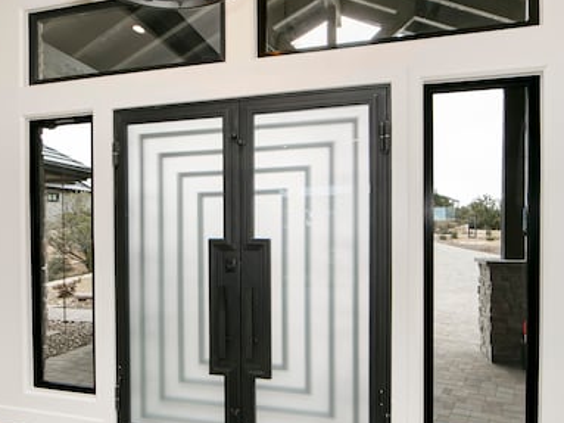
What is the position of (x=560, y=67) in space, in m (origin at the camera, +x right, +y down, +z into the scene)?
(1.52, -0.78, 2.64)

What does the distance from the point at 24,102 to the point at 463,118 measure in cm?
317

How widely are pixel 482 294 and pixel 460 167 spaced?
0.79 m

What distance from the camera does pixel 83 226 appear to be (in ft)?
11.5

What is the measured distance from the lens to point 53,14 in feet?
11.7

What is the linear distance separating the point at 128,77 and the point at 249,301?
5.93ft

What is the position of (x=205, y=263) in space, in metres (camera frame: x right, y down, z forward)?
(-0.54, 0.37, 3.12)

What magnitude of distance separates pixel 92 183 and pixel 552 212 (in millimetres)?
3058

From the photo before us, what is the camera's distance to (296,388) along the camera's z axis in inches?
115

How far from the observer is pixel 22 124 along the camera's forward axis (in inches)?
138

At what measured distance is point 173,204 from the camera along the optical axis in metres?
3.19

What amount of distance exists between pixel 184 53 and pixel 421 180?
182cm

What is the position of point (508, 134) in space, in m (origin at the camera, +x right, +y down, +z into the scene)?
(1.35, -0.45, 2.83)

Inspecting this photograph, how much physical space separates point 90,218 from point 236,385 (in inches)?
66.9

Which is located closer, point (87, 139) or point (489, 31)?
point (489, 31)

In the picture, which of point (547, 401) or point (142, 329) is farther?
point (142, 329)

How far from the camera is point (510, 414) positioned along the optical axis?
2.72 meters

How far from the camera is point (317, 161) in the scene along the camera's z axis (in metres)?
2.95

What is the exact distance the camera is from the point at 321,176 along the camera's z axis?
294cm

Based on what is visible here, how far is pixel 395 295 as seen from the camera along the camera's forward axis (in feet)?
9.05

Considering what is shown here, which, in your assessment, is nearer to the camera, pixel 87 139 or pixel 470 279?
pixel 470 279
